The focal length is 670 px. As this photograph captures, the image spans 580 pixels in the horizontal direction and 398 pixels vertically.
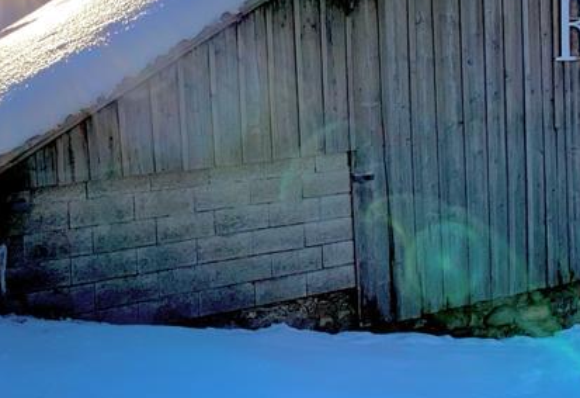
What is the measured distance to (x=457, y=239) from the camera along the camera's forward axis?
6.65 m

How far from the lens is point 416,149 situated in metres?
6.30

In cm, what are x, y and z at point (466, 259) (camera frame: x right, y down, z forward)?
(164, 53, 674)

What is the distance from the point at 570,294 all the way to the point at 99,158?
5.44m

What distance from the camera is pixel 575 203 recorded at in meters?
7.46

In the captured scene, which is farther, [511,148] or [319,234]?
[511,148]

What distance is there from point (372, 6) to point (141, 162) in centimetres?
253

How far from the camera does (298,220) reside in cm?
565

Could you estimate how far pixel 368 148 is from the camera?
5.98m

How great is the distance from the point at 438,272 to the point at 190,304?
2543 mm

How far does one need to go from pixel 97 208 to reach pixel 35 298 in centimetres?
75

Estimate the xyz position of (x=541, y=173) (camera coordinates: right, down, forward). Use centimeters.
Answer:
(251, -30, 717)

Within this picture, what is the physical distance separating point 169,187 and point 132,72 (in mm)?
987

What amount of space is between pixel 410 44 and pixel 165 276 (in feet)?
9.94

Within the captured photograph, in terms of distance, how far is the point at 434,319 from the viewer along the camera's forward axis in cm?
679

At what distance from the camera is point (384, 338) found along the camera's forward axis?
17.7 ft

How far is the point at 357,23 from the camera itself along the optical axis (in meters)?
5.78

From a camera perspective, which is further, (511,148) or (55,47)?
(511,148)

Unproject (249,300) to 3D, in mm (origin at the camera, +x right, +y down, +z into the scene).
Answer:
(-349, 778, 5478)

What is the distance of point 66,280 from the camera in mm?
4773
